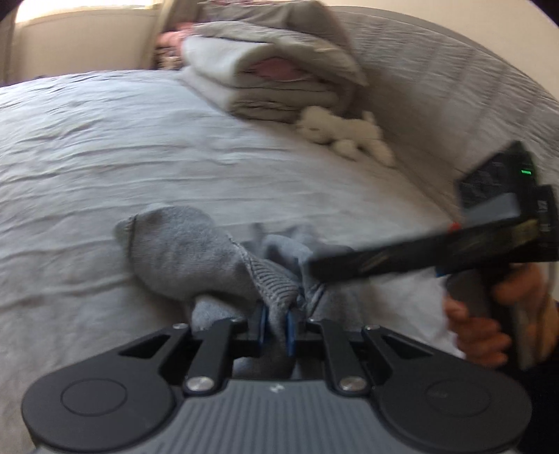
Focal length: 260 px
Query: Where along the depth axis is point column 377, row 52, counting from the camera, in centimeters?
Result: 81.2 cm
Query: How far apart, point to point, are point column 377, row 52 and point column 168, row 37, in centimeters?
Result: 155.9 cm
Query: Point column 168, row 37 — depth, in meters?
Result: 1.378 m
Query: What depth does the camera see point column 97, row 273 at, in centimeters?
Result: 20.6 cm
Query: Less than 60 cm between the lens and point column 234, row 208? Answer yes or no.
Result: yes
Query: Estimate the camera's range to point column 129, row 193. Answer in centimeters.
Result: 30.2 cm
